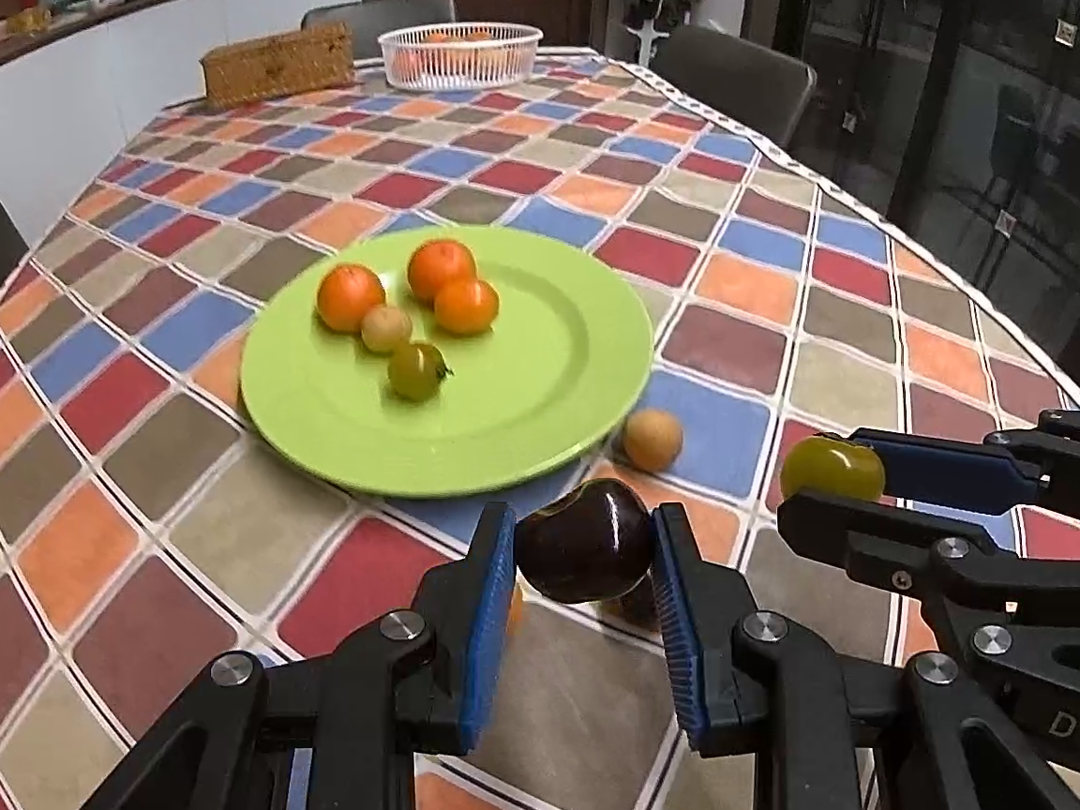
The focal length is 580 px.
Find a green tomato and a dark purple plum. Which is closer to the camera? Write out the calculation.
Green tomato: pixel (413, 371), depth ≈ 25.4 cm
Dark purple plum: pixel (583, 554), depth ≈ 11.1 cm
Depths: 11.1 < 25.4
Closer to the camera: dark purple plum
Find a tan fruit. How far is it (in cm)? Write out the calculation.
Position in the image: (652, 440)
Endpoints: (652, 409), (652, 472)
Apparent span = 472 - 409 = 63 px
Real span ≈ 2.7 cm
Depth = focal length * real span / apparent span = 580 * 2.7 / 63 = 24.9 cm
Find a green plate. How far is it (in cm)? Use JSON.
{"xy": [589, 346], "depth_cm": 29.5}
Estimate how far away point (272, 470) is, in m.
0.231
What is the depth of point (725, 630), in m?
0.080
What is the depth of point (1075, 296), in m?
0.923
